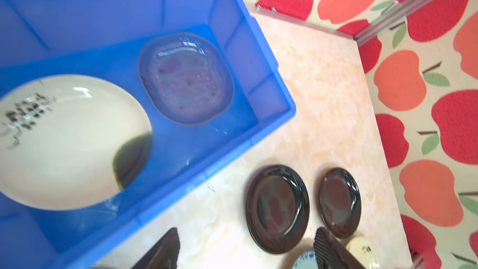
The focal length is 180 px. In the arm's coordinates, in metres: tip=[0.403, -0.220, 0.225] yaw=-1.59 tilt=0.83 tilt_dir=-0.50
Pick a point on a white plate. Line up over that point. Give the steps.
White plate: at (76, 129)
Where the gripper would land: (185, 202)
Offset right in the picture ≈ -0.142 m
Offset up in the picture ≈ 0.089 m
Picture right, in the arm's axes = (cos(yaw), sin(yaw)) = (cos(-1.59), sin(-1.59)) = (-0.019, -1.000)
Picture up, in the arm's axes = (-sin(yaw), cos(yaw)) = (1.000, -0.019)
Move = offset right × picture right + offset up × picture up = -0.142 × (-0.019, -1.000) + 0.089 × (1.000, -0.019) = (0.092, 0.140) m
New position = tip + move = (0.403, -0.220) + (0.092, 0.140) = (0.495, -0.080) m
Distance to move = √(0.092² + 0.140²) = 0.168 m
Lined up before the move (within 0.02 m)? 0.168 ≥ 0.02, so no
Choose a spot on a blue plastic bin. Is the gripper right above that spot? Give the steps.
Blue plastic bin: at (79, 27)
Where the gripper would land: (185, 202)
Offset right in the picture ≈ -0.149 m
Offset up in the picture ≈ 0.202 m
Picture right, in the arm's axes = (cos(yaw), sin(yaw)) = (cos(-1.59), sin(-1.59)) = (-0.019, -1.000)
Picture up, in the arm's axes = (-sin(yaw), cos(yaw)) = (1.000, -0.019)
Move = offset right × picture right + offset up × picture up = -0.149 × (-0.019, -1.000) + 0.202 × (1.000, -0.019) = (0.205, 0.145) m
New position = tip + move = (0.403, -0.220) + (0.205, 0.145) = (0.608, -0.075) m
Distance to move = √(0.205² + 0.145²) = 0.251 m
Lined up (within 0.02 m)? 0.251 ≥ 0.02, so no
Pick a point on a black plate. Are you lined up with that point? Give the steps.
Black plate: at (277, 209)
Where the gripper would land: (185, 202)
Offset right in the picture ≈ 0.171 m
Offset up in the picture ≈ -0.022 m
Picture right, in the arm's axes = (cos(yaw), sin(yaw)) = (cos(-1.59), sin(-1.59)) = (-0.019, -1.000)
Picture up, in the arm's axes = (-sin(yaw), cos(yaw)) = (1.000, -0.019)
Move = offset right × picture right + offset up × picture up = 0.171 × (-0.019, -1.000) + (-0.022) × (1.000, -0.019) = (-0.025, -0.171) m
New position = tip + move = (0.403, -0.220) + (-0.025, -0.171) = (0.378, -0.391) m
Distance to move = √((-0.025)² + (-0.171)²) = 0.173 m
Lined up (within 0.02 m)? 0.173 ≥ 0.02, so no
